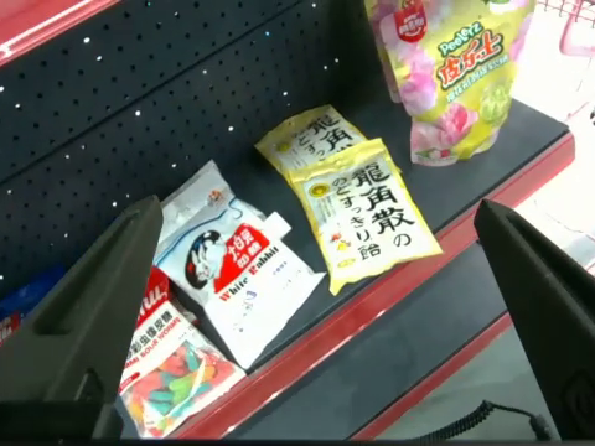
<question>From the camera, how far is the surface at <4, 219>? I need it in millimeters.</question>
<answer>475 mm</answer>
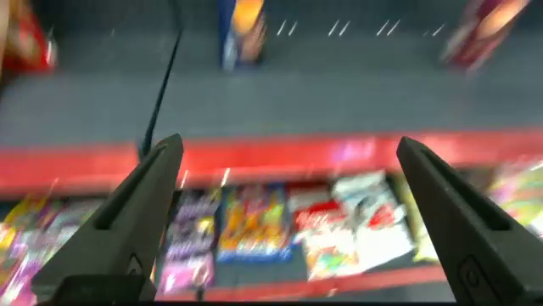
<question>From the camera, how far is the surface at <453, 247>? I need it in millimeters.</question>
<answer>89 mm</answer>
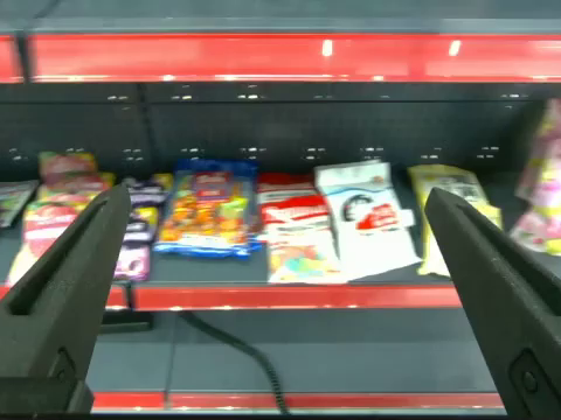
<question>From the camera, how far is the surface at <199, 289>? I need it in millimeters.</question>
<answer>618 mm</answer>
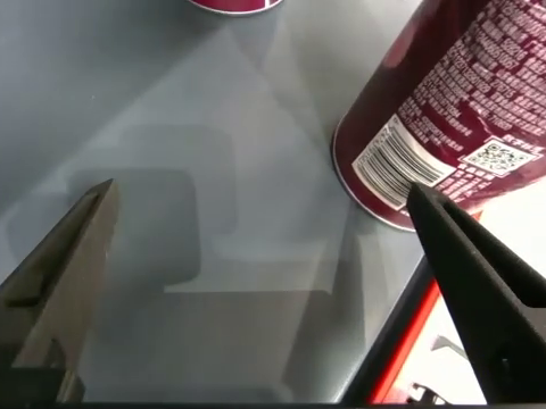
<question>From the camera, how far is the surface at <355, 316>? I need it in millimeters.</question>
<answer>135 mm</answer>
